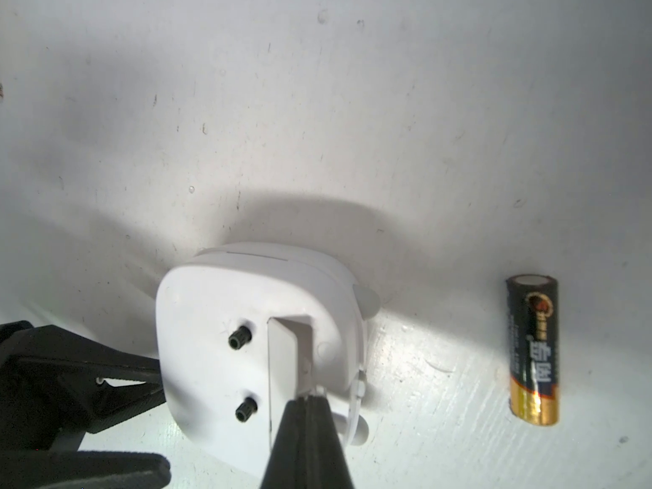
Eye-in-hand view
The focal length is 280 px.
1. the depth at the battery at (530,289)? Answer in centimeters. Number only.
9.7
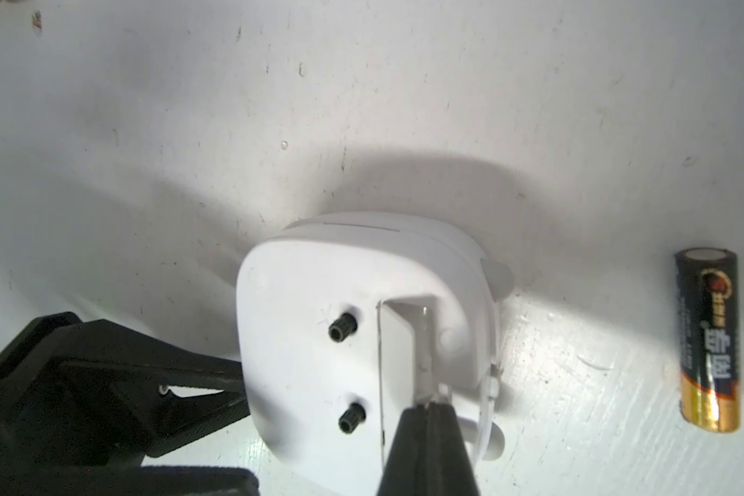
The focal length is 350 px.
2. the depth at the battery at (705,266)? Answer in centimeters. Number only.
9.9
